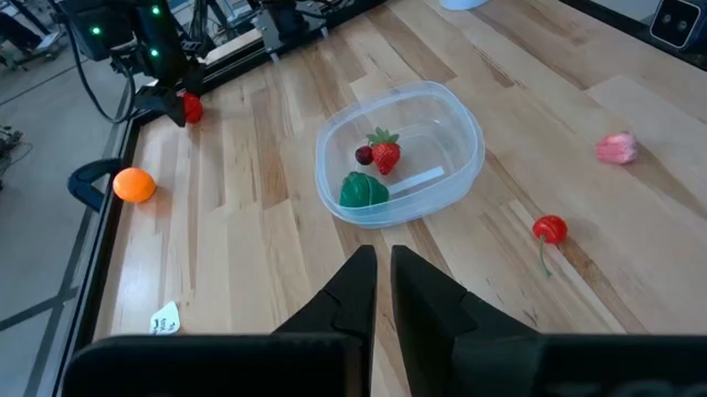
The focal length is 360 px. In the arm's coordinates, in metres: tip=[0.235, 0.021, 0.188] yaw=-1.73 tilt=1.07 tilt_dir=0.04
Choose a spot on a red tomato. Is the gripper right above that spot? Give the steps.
Red tomato: at (550, 226)
Where the gripper would land: (467, 395)
Error right in the image: about 0.092 m
Error up in the image: about 0.114 m
Image right, in the arm's axes = (cos(yaw), sin(yaw)) = (cos(-1.73), sin(-1.73)) = (-0.159, -0.987)
Image up, in the arm's axes = (-sin(yaw), cos(yaw)) = (0.987, -0.159)
Move = error right * image right + error up * image up = 0.092 * (-0.159, -0.987) + 0.114 * (0.987, -0.159) = (0.098, -0.109) m
Goal = tip + move = (0.235, 0.021) + (0.098, -0.109) = (0.333, -0.088) m
Length of the move = sqrt(0.098^2 + (-0.109)^2) = 0.147 m
Lined up (within 0.02 m)? 0.147 >= 0.02, so no
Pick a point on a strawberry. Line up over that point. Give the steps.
Strawberry: at (381, 141)
Where the gripper would land: (467, 395)
Error right in the image: about -0.042 m
Error up in the image: about 0.260 m
Image right, in the arm's axes = (cos(yaw), sin(yaw)) = (cos(-1.73), sin(-1.73)) = (-0.159, -0.987)
Image up, in the arm's axes = (-sin(yaw), cos(yaw)) = (0.987, -0.159)
Move = error right * image right + error up * image up = -0.042 * (-0.159, -0.987) + 0.260 * (0.987, -0.159) = (0.263, 0.000) m
Goal = tip + move = (0.235, 0.021) + (0.263, 0.000) = (0.498, 0.021) m
Length of the move = sqrt(0.263^2 + 0.000^2) = 0.263 m
Lined up already (within 0.02 m)? 0.263 >= 0.02, so no
